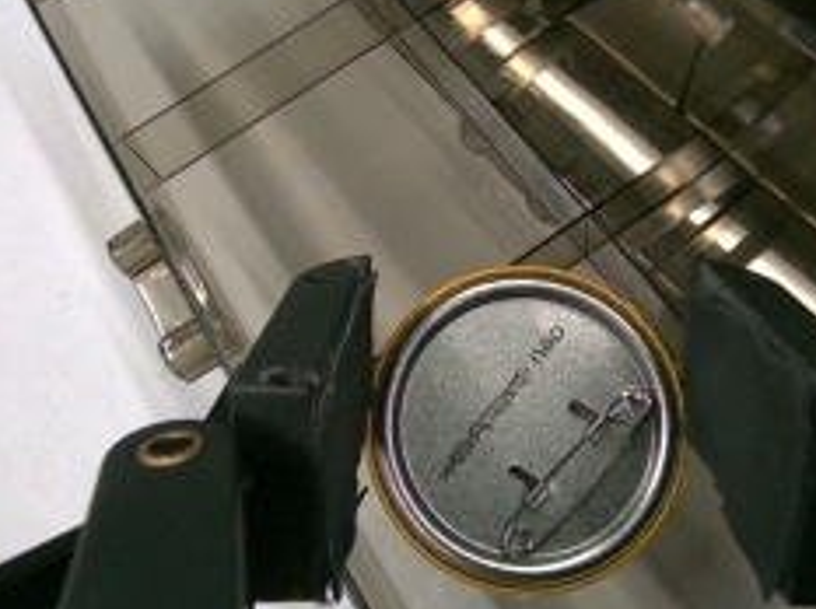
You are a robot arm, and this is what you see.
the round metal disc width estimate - 3.5 centimeters
